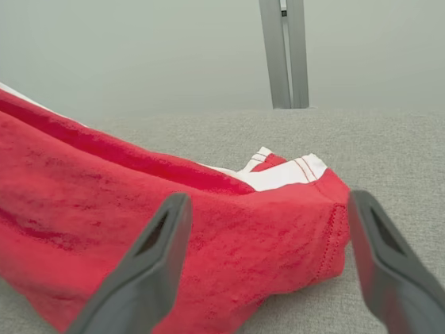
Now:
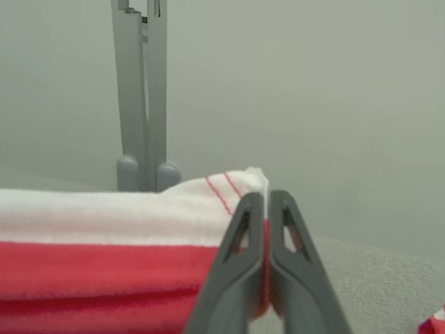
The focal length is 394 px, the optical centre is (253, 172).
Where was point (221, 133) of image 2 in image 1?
[355, 71]
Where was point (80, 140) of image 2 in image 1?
[237, 105]
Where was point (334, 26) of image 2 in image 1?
out of view
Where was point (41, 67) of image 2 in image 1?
[203, 51]
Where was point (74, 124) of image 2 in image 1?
[232, 93]
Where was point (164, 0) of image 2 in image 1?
out of view
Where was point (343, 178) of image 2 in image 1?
out of view
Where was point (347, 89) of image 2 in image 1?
out of view
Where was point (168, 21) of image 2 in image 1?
out of view
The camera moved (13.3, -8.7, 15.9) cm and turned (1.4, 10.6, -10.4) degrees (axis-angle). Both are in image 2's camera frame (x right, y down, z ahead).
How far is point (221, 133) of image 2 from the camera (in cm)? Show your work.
Match in image 1: (355, 71)
Lens distortion: small
Without the rotation = (355, 71) rotated by (-1.4, -10.6, 10.4) degrees = (295, 97)
Shift in x = 295 − 221 = 74 px
Pixels from centre = 295 − 253 = 42 px
Depth = (focal length × move right − pixels from centre × move ahead) / shift = (394 × 13.3 − 42 × 15.9) / 74 = (5240.2 − 667.8) / 74 = 4572.4 / 74 = 61.8 cm
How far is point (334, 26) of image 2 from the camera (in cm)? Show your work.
Match in image 1: out of view, so can't triangulate
Depth by eye ≈ 50.8 cm
